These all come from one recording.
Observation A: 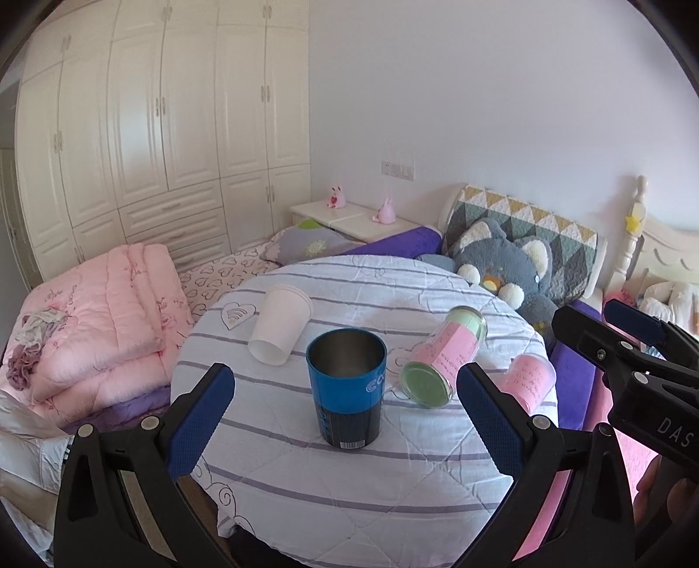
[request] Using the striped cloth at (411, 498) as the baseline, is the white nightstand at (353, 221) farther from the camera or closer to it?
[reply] farther
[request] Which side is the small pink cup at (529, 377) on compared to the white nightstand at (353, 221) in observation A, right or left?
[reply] right
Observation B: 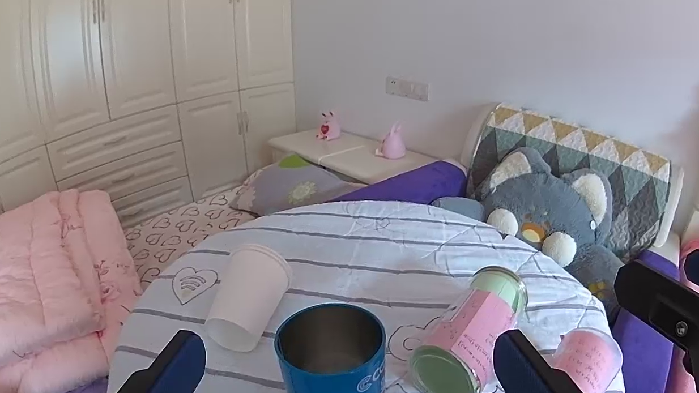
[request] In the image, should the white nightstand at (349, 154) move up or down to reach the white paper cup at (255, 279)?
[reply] down
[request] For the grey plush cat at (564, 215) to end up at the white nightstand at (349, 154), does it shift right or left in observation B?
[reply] left
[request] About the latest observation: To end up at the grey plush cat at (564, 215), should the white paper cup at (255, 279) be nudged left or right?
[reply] right
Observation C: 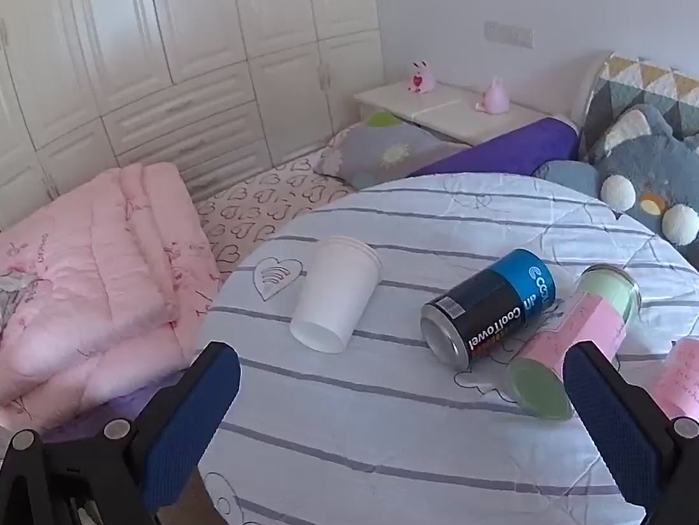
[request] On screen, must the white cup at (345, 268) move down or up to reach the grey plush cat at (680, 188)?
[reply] up
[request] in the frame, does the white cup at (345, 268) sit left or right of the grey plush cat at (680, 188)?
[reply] left
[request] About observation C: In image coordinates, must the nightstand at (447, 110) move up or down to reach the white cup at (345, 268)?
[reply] down
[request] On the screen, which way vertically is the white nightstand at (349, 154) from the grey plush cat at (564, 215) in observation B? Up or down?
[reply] up
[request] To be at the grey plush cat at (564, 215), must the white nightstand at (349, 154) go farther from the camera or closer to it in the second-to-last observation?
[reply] closer
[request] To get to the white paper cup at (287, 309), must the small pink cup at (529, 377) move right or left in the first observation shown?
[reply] left
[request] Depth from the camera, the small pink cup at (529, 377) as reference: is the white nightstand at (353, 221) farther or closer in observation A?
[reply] farther
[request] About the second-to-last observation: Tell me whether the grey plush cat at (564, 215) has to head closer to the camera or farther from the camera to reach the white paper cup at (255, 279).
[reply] closer
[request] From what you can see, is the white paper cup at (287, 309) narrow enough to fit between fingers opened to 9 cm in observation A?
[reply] yes
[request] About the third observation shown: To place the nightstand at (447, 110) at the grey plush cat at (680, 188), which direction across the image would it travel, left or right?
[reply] right
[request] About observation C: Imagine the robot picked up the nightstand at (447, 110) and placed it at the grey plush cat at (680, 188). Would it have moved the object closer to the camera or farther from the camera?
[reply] closer
